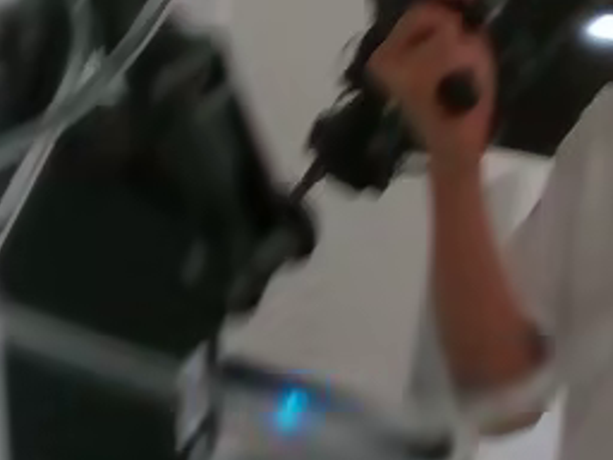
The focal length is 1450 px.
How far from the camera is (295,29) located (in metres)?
1.894

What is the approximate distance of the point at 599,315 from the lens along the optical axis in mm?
1031

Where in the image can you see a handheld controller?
(360, 135)

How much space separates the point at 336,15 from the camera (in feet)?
6.251

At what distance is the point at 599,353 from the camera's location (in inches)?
39.98

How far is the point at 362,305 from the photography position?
1810 millimetres
